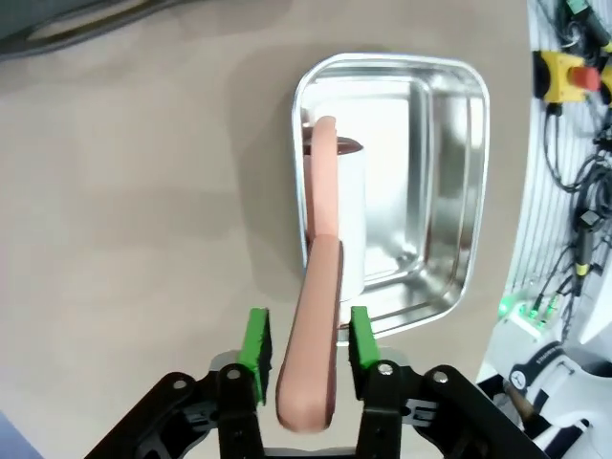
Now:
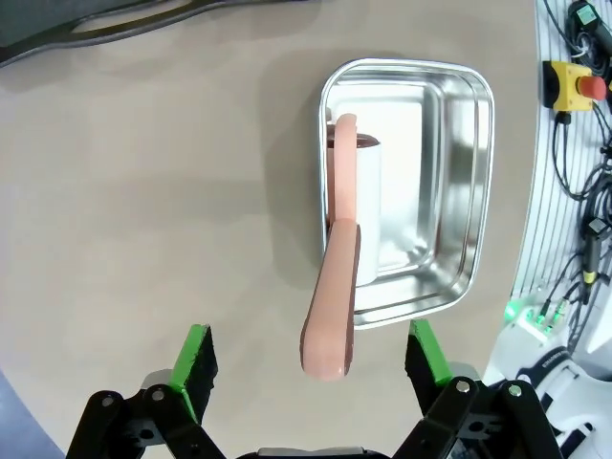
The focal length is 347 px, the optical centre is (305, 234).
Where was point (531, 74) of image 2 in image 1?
[524, 66]
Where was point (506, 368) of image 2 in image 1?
[500, 365]
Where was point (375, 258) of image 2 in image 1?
[361, 270]
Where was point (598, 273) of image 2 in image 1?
[590, 265]
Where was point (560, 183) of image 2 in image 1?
[552, 175]
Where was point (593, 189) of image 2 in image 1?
[585, 181]
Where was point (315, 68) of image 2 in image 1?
[289, 65]
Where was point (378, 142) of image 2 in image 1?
[360, 147]
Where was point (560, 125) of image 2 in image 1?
[552, 117]
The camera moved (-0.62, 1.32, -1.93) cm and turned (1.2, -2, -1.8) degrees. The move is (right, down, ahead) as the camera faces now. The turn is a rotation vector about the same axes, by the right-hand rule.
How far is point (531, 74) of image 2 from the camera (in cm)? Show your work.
In image 1: (524, 66)
Lens distortion: too large to triangulate
Estimated depth ≈ 26.3 cm
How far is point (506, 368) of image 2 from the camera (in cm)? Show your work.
In image 1: (500, 365)
Lens distortion: too large to triangulate
Estimated depth ≈ 57.7 cm
